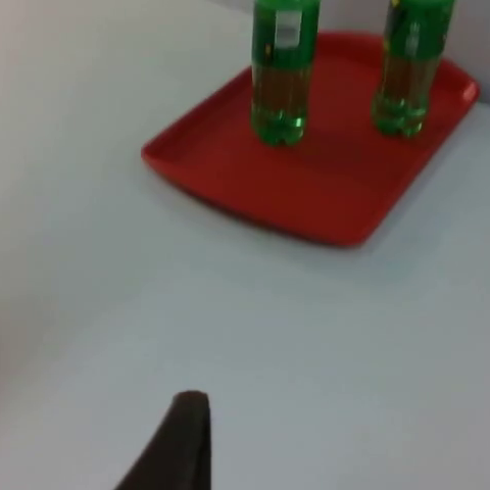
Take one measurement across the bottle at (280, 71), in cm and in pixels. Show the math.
True size ≈ 5.7 cm
Edges: (253, 70), (310, 73)
Size in pixels = √((310 - 253)² + (73 - 70)²) = 57 px
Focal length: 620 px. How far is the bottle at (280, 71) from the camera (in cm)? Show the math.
Depth = focal length · true size / size in pixels = 620 · 5.7 / 57 = 62.0 cm
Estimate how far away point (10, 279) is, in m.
0.54
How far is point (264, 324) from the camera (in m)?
0.50
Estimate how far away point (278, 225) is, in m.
0.57
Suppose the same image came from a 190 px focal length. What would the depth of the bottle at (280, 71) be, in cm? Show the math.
Depth = focal length · true size / size in pixels = 190 · 5.7 / 57 = 19.0 cm
